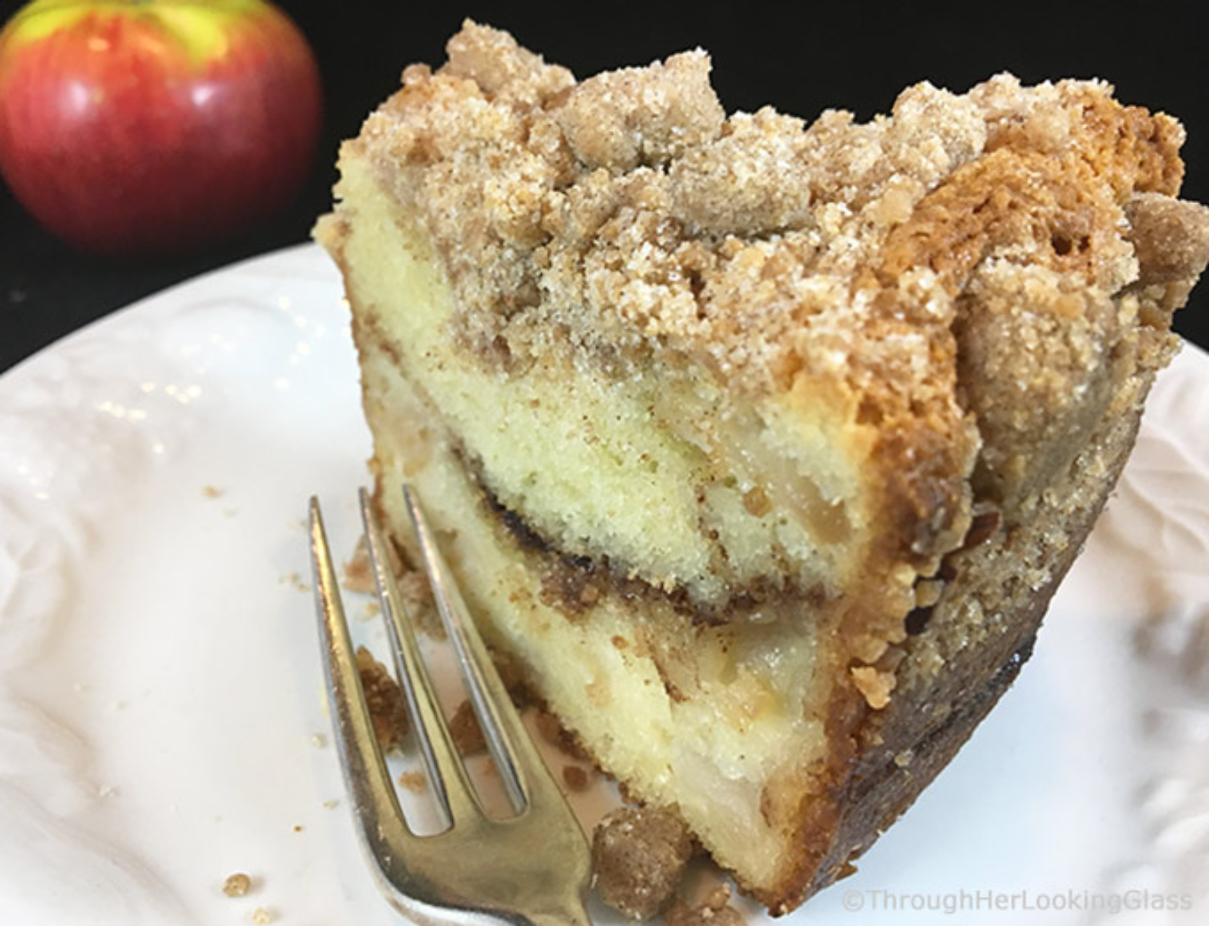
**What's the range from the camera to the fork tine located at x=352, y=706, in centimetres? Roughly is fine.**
approx. 23 cm

